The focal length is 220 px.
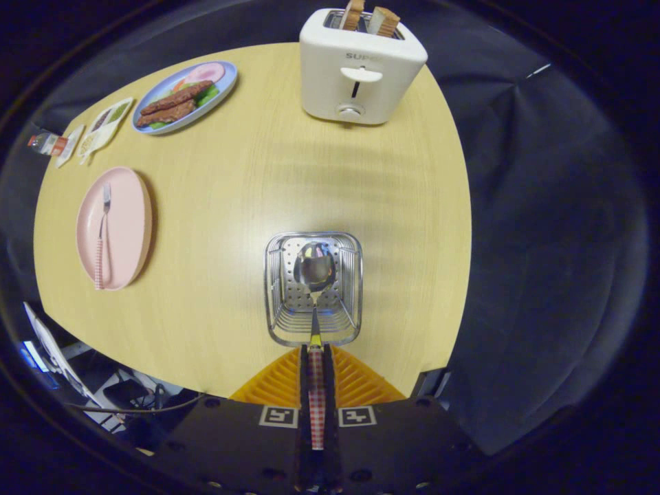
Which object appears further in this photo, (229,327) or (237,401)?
(229,327)

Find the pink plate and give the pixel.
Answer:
(114, 227)

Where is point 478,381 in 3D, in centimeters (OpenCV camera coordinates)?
(42.8, 42.9, 39.3)

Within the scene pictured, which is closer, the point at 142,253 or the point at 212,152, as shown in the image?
the point at 142,253

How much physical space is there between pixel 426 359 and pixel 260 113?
49.4 centimetres

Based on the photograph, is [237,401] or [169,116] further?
[169,116]

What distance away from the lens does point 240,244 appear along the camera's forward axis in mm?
260

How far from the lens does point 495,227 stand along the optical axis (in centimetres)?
63.2

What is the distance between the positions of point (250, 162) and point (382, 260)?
0.228m

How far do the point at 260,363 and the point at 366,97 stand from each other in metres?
0.404

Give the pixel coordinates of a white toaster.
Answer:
(361, 68)

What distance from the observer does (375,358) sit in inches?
10.44

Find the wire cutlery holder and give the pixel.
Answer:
(294, 295)

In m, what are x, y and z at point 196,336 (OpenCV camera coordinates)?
(-0.188, 0.143, 0.246)

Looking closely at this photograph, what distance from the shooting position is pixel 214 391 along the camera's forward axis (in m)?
0.239

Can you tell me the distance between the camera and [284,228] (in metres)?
0.265

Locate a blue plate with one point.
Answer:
(185, 97)

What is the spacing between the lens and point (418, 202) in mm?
282

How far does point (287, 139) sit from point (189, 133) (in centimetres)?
16.7

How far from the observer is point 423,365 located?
0.889 feet

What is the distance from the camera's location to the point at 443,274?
0.921 ft
